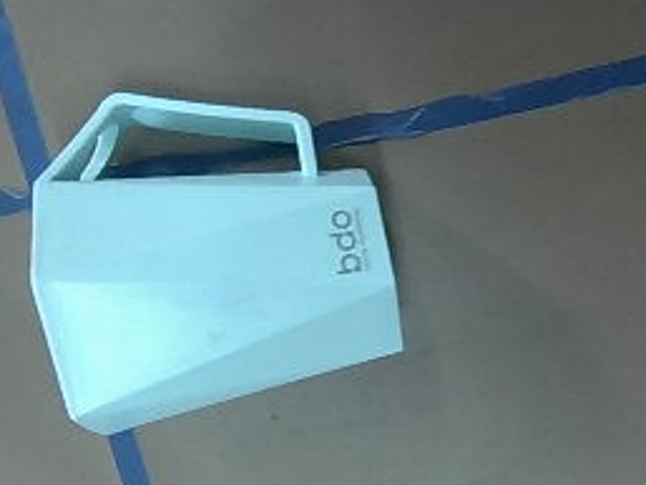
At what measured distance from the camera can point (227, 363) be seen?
36.7 cm

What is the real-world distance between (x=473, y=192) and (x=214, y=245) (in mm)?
108

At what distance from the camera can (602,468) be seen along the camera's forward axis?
443 millimetres

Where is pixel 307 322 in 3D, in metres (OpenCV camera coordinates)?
(-0.005, 0.025, 0.367)

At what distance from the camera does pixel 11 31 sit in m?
0.422

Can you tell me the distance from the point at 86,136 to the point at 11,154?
4.0cm

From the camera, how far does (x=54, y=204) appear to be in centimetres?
37.5

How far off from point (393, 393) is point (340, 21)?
137mm

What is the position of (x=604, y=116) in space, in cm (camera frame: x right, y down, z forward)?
(10.2, -4.6, 42.0)

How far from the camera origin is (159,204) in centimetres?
37.2

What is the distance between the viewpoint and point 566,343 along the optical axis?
0.435 meters

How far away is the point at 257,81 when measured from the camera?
42.2 cm

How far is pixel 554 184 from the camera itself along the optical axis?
1.395 feet

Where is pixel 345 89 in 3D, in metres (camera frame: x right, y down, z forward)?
(0.009, -0.054, 0.421)

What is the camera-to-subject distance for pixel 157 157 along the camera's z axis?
16.81 inches
